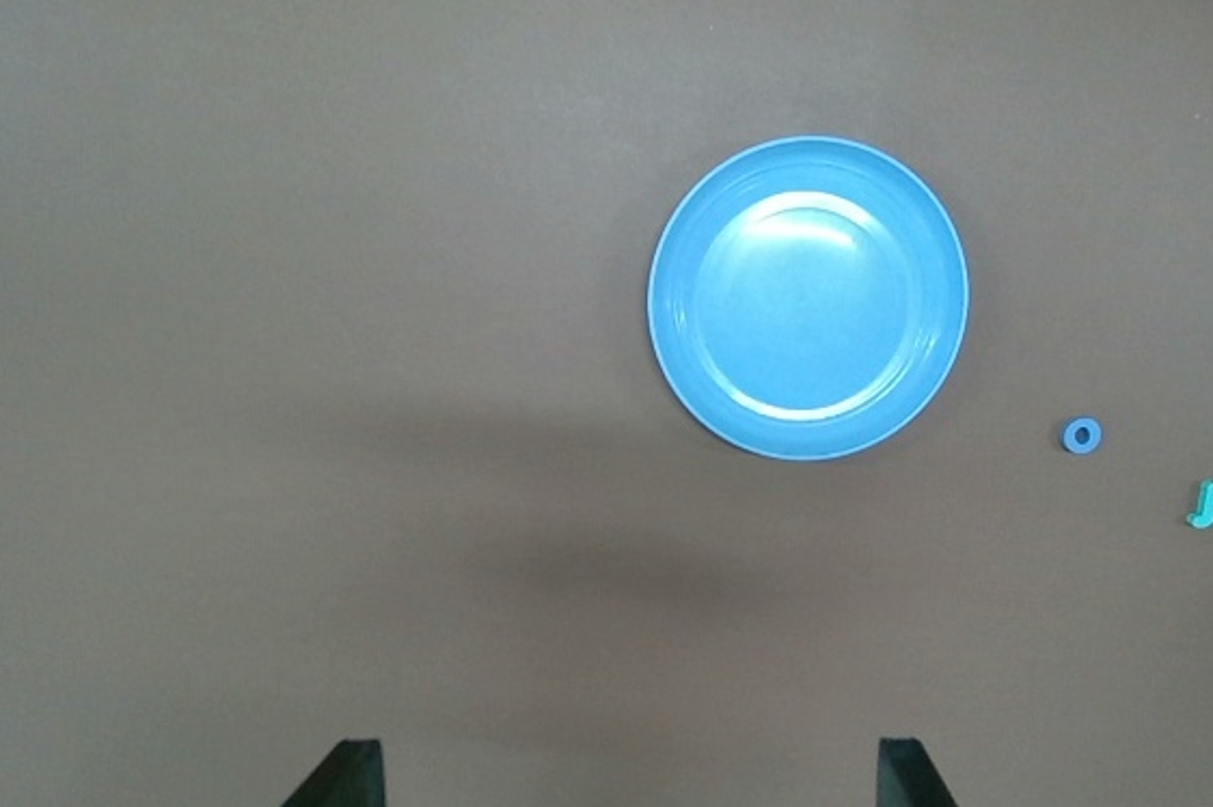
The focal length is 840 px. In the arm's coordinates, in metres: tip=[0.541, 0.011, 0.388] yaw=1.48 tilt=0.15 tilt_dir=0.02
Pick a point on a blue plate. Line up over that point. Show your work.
Blue plate: pixel (806, 301)
Spot straight below the gripper: (659, 394)
Offset right in the image ≈ 0.094 m
Offset up in the image ≈ 0.058 m
Image right, in the arm's axes = (cos(yaw), sin(yaw)) = (cos(1.48), sin(1.48)) = (0.091, 0.996)
Image up, in the arm's axes = (-sin(yaw), cos(yaw)) = (-0.996, 0.091)
Move = offset right × image right + offset up × image up = 0.094 × (0.091, 0.996) + 0.058 × (-0.996, 0.091) = (-0.049, 0.099) m
Goal = tip + move = (0.541, 0.011) + (-0.049, 0.099) = (0.492, 0.110) m
Length of the move = √((-0.049)² + 0.099²) = 0.110 m
Lined up before moving (within 0.02 m)? 0.110 ≥ 0.02, so no
